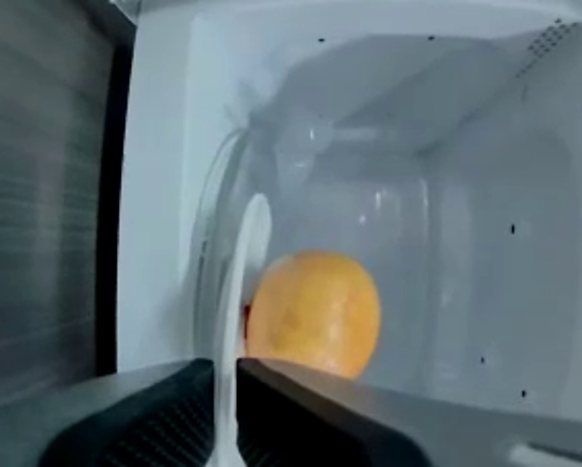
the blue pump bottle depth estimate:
blue pump bottle not found
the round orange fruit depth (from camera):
5 in
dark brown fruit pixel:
dark brown fruit not visible
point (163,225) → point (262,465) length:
4 in
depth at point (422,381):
11 in
